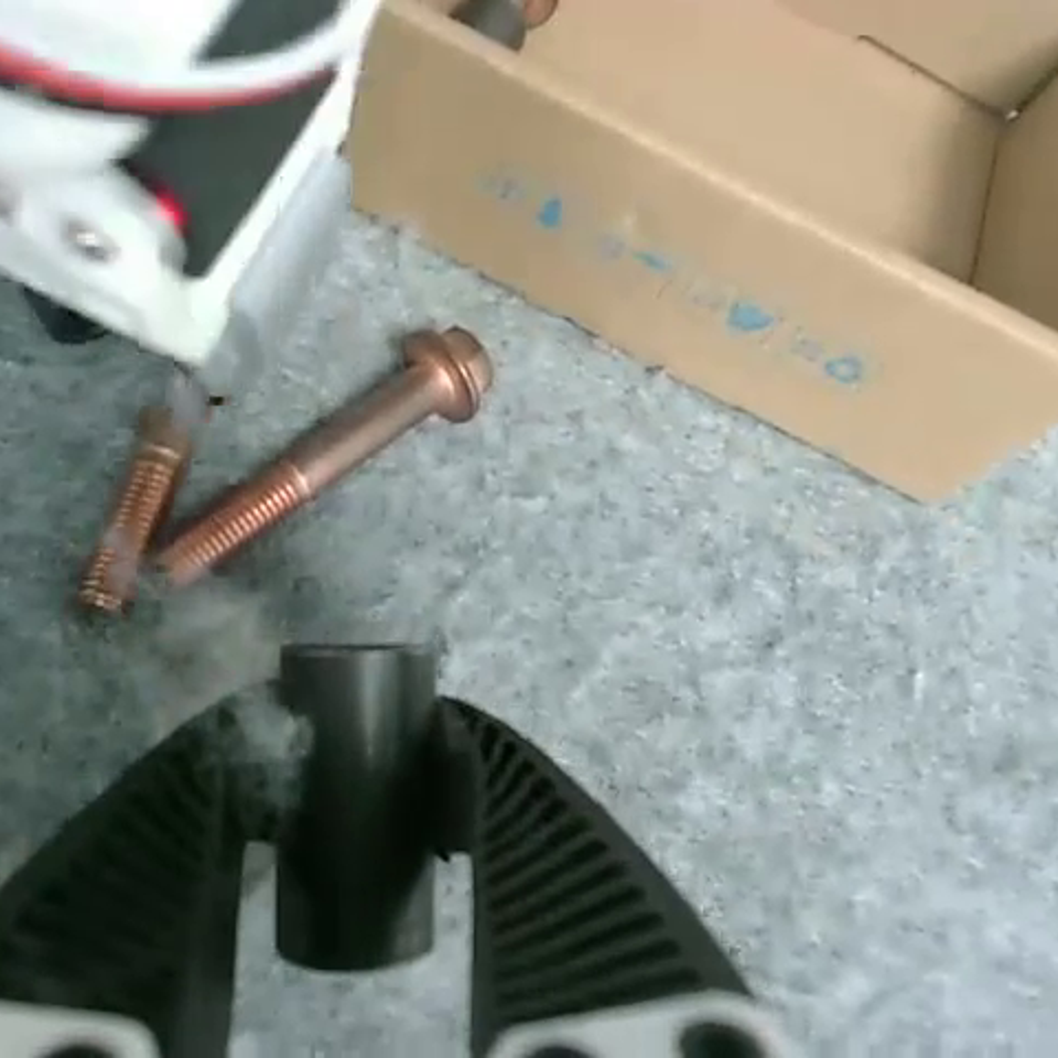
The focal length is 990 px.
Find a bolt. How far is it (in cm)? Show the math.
Pixel: (446, 375)
Opposite edges: (185, 527), (484, 351)
Size in pixels = sqrt((484 - 185)^2 + (527 - 351)^2) = 347 px
Actual size: about 6.6 cm
Depth = focal length * actual size / size in pixels = 990 * 6.6 / 347 = 18.8 cm
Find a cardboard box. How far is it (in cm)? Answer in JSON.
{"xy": [754, 199], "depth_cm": 17.4}
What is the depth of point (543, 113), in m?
0.18
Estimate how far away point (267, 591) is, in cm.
17.7
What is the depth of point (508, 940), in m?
0.09
